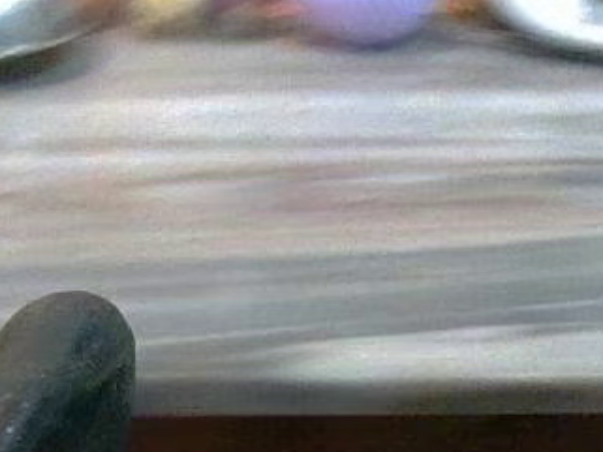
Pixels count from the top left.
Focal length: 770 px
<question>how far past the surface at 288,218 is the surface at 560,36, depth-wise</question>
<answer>Approximately 25.8 cm.</answer>
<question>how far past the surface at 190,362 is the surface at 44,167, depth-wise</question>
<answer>Approximately 11.4 cm.</answer>
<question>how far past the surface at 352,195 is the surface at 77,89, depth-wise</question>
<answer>Approximately 9.5 cm.</answer>
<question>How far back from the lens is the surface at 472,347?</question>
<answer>Approximately 25.1 cm.</answer>
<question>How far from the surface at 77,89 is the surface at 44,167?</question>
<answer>Approximately 10.1 cm.</answer>
